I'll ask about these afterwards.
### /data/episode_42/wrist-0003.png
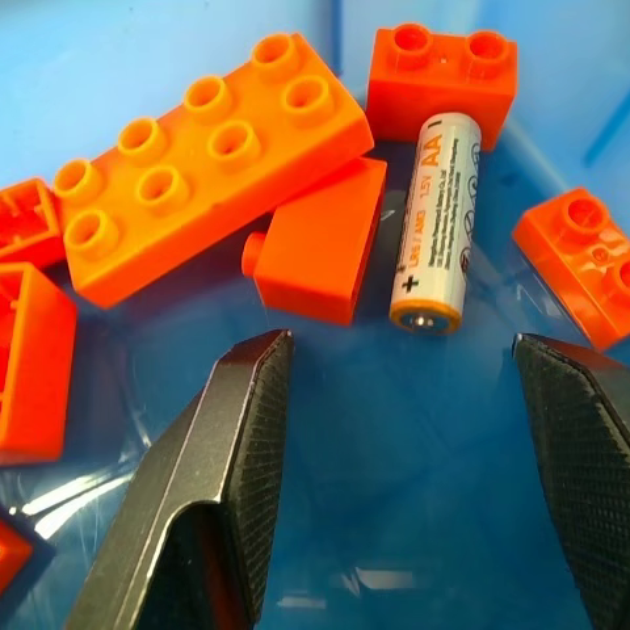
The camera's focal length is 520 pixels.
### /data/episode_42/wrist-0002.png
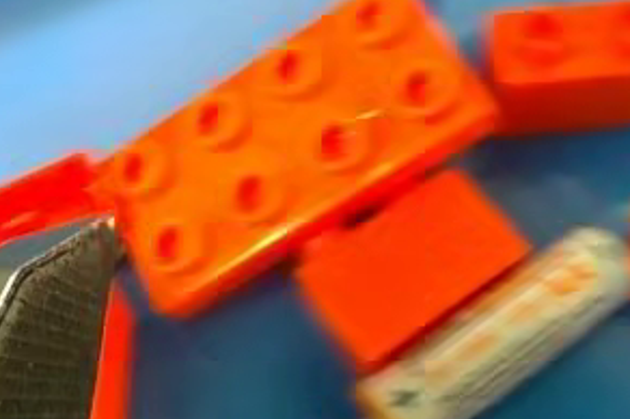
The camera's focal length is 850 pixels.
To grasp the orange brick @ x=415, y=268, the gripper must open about 0.020 m.
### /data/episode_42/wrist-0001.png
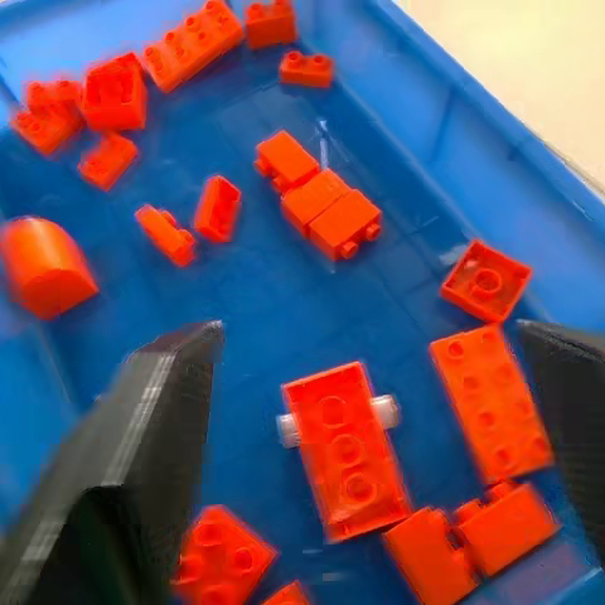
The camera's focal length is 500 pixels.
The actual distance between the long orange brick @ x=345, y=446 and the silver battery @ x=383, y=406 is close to 0.021 m.
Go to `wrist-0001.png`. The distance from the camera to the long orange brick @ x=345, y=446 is 0.171 m.
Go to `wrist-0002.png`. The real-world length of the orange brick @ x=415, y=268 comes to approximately 0.036 m.
